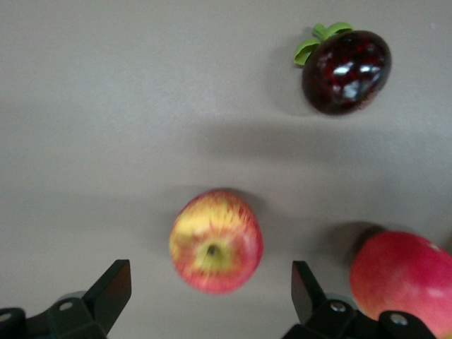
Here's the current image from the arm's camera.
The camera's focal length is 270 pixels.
I need the width of the apple @ (215, 236). [cm] Return JSON.
=> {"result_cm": 7.0}
Please report the distance between the lens and the dark purple fruit. [cm] Return JSON.
=> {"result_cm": 18.4}
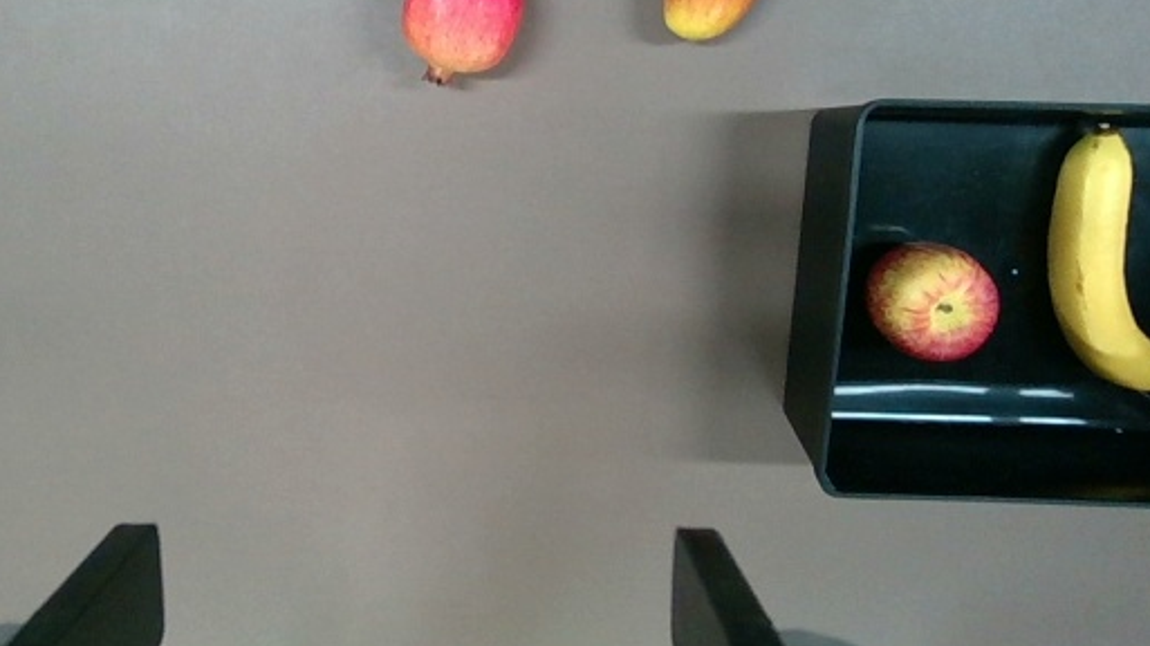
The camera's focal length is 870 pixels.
Please report the distance between the lens and the box. [cm] Return JSON.
=> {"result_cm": 62.5}
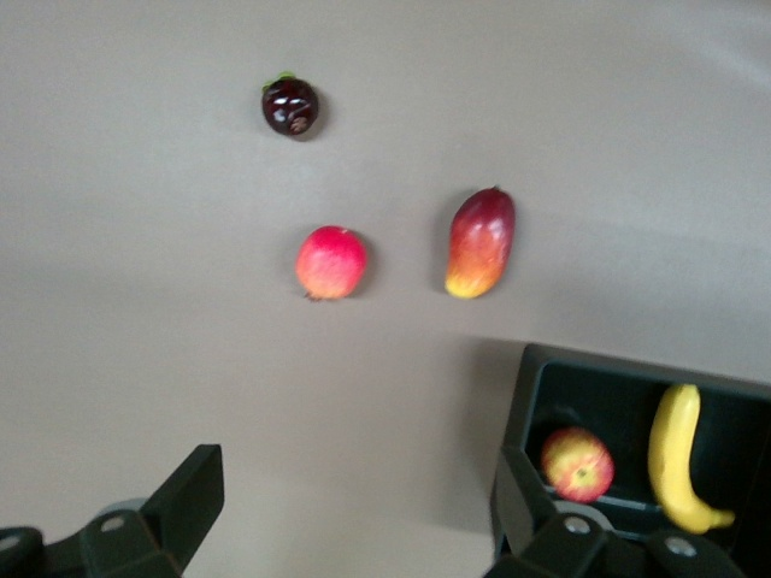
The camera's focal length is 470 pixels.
Please report the distance between the lens and the banana. [cm] Return JSON.
=> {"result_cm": 51.7}
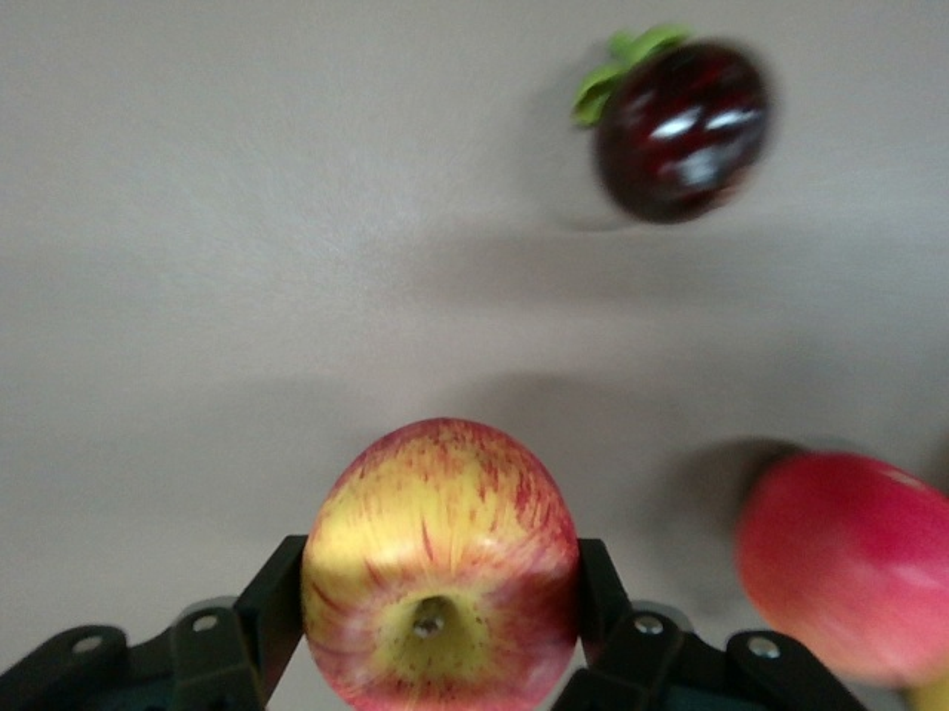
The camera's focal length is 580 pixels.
Please report the distance between the lens and the dark purple fruit. [cm] Return JSON.
=> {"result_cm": 18.1}
